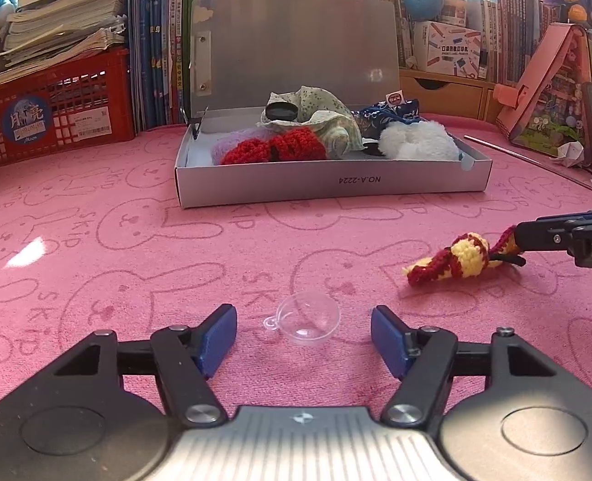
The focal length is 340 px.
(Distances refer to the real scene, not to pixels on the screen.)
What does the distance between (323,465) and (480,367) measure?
0.218 ft

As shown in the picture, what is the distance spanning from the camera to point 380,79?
471mm

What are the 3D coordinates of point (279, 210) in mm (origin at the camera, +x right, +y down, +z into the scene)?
(-13, -24, 270)

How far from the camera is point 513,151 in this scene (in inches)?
17.77

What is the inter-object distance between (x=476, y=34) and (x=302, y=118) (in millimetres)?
428

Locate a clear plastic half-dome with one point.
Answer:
[307, 324]

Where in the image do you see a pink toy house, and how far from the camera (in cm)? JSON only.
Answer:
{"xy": [552, 91], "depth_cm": 40.9}

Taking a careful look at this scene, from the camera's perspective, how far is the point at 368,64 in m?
0.464

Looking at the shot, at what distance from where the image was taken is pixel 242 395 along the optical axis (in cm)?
13.6

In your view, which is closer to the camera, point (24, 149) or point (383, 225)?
point (383, 225)

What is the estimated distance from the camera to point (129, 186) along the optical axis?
0.310m

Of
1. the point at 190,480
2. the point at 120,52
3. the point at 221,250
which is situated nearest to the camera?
the point at 190,480

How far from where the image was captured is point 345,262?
8.44 inches

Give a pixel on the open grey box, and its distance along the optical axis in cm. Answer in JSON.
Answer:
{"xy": [332, 183], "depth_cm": 27.7}

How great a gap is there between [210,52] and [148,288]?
1.248ft

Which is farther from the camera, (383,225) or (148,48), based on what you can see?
(148,48)

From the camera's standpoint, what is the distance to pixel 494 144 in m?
0.470

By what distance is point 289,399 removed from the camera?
135 millimetres

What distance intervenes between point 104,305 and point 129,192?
15.6cm

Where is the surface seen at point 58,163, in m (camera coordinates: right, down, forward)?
(-0.329, -0.103, 0.381)
